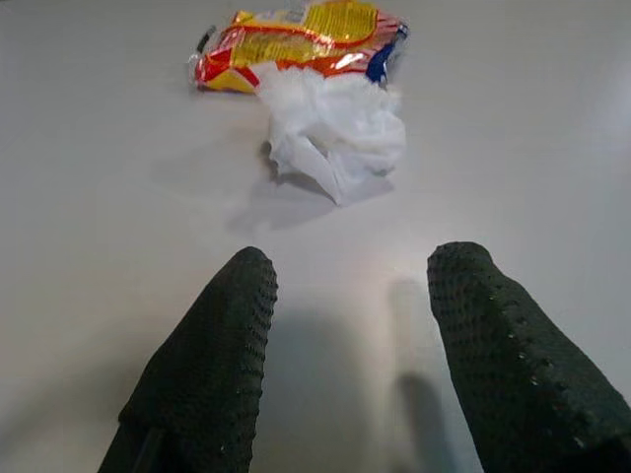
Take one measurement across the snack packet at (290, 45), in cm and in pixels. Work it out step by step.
Actual size ≈ 13.0 cm
Edge pixels: (196, 52), (406, 37)
Apparent size = √((406 − 196)² + (52 − 37)²) = 211 px
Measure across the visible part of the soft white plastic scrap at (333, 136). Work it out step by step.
Actual size ≈ 5.6 cm
Edge pixels: (269, 136), (404, 136)
Apparent size = 404 − 269 = 135 px
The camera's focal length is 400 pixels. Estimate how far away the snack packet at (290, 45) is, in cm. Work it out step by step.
Distance = focal length × actual size ÷ apparent size = 400 × 13.0 ÷ 211 = 24.6 cm
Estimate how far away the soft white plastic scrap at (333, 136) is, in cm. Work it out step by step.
Distance = focal length × actual size ÷ apparent size = 400 × 5.6 ÷ 135 = 16.6 cm
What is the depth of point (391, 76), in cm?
23.8
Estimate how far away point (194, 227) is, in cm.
16.3
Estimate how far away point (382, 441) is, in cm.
10.6
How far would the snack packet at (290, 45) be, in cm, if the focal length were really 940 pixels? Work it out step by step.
Distance = focal length × actual size ÷ apparent size = 940 × 13.0 ÷ 211 = 57.9 cm
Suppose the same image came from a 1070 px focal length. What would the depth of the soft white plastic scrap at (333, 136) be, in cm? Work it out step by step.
Distance = focal length × actual size ÷ apparent size = 1070 × 5.6 ÷ 135 = 44.4 cm
